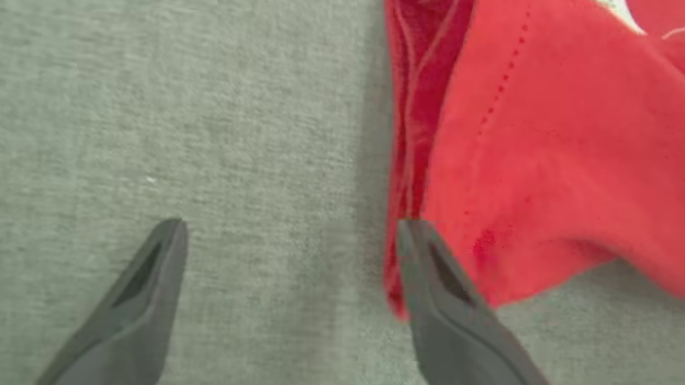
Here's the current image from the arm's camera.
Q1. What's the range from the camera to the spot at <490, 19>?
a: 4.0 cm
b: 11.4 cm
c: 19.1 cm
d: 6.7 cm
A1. b: 11.4 cm

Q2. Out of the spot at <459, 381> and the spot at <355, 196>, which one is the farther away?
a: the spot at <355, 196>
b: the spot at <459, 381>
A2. a: the spot at <355, 196>

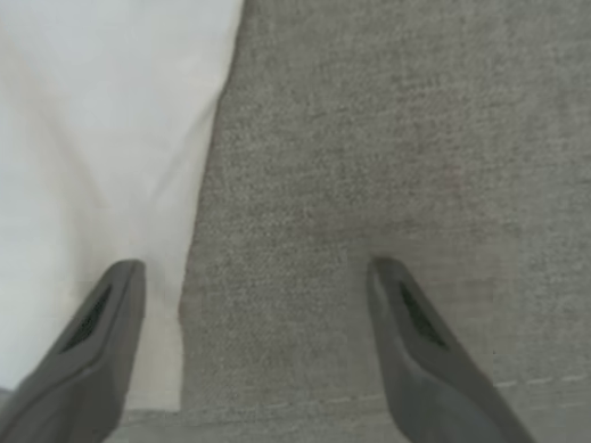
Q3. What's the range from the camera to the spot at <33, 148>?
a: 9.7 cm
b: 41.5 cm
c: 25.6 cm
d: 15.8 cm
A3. a: 9.7 cm

